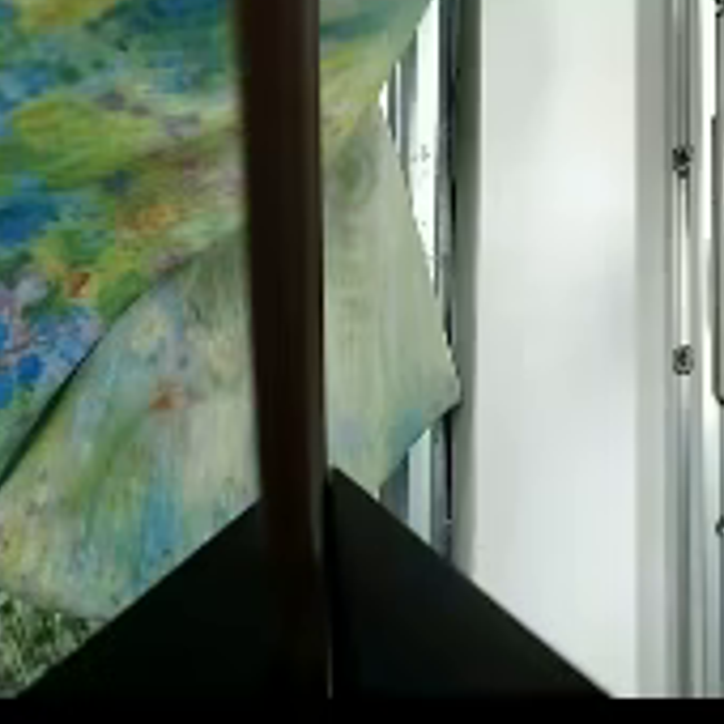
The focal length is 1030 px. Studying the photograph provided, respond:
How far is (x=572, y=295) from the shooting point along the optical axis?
34.9 centimetres

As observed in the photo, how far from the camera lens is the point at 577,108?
1.161 feet

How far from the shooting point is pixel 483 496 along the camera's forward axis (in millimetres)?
333

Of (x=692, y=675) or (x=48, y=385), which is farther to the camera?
(x=692, y=675)

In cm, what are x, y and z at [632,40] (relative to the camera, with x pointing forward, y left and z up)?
(36.4, -9.4, 11.2)

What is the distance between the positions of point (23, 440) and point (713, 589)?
0.24 m

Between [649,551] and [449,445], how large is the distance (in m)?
0.08

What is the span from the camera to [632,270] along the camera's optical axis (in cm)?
35.8

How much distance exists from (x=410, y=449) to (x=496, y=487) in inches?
1.52

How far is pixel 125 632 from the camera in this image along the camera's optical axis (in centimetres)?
7.2

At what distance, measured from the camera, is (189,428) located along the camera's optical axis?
265 millimetres

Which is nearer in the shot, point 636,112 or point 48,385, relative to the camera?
point 48,385

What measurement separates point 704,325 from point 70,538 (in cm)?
22.7

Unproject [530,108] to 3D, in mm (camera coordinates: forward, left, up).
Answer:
(347, -56, 85)

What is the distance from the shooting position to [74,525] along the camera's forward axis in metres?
0.26

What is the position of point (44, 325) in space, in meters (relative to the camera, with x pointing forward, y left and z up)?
(0.247, 0.078, 0.009)

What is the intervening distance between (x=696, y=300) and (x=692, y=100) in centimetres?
7.1

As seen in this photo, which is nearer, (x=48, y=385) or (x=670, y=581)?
(x=48, y=385)

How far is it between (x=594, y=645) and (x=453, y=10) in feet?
0.70

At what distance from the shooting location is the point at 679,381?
1.185 feet

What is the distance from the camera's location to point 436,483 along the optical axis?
33.2 cm
